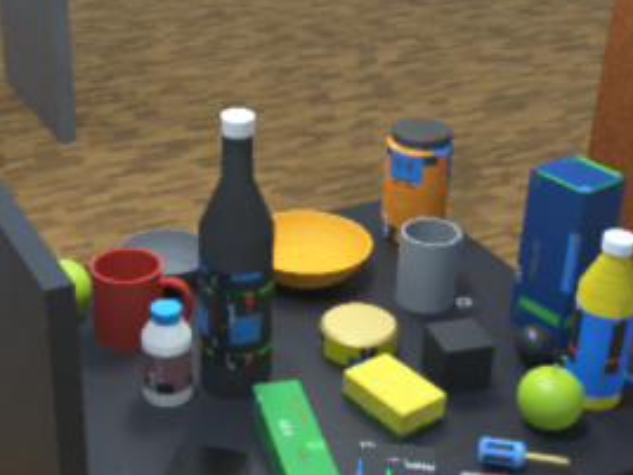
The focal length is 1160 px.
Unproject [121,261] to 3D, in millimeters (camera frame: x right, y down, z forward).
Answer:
(-222, 27, 1304)

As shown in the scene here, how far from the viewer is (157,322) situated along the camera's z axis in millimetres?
1151

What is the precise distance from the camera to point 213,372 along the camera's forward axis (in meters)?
1.191

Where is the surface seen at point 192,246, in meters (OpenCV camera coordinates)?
(-0.156, 0.012, 1.443)

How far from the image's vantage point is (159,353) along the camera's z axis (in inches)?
45.43

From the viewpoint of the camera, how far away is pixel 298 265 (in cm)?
145.0

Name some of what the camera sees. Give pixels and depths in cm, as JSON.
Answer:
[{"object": "bottle", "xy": [166, 355], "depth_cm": 115.5}, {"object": "box", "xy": [301, 459], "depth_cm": 106.1}]

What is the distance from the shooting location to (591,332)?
1178 mm

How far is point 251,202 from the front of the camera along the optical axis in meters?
1.115

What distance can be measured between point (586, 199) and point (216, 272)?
0.398 m

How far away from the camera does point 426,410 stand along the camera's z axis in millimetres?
1158

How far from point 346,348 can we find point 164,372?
8.07 inches

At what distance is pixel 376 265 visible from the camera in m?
1.466
